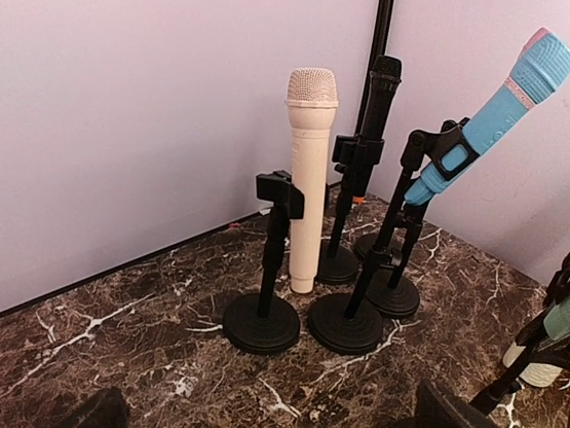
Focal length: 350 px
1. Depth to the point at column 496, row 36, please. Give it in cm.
66.2 centimeters
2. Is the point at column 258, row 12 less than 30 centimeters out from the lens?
nope
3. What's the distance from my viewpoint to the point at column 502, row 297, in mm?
605 millimeters
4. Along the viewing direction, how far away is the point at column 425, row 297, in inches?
22.9 inches
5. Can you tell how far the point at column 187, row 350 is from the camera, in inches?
16.6 inches
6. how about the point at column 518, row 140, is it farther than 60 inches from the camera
nope
